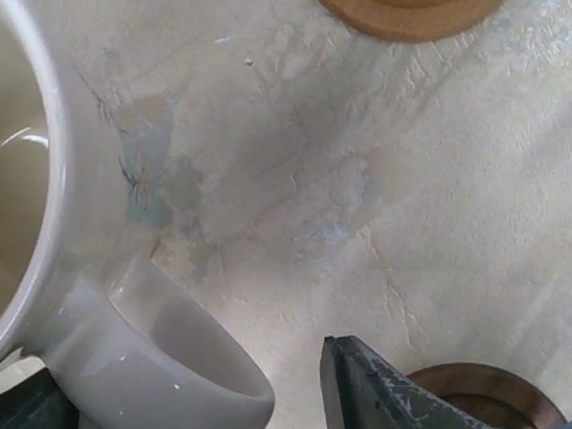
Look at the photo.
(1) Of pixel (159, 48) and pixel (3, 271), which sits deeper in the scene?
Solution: pixel (159, 48)
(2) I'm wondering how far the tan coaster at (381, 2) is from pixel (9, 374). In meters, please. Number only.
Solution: 0.196
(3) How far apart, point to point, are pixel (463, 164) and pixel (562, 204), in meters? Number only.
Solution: 0.040
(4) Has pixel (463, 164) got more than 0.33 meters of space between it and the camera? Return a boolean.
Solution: false
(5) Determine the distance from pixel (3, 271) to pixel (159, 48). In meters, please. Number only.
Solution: 0.099
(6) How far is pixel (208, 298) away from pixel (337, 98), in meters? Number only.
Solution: 0.089
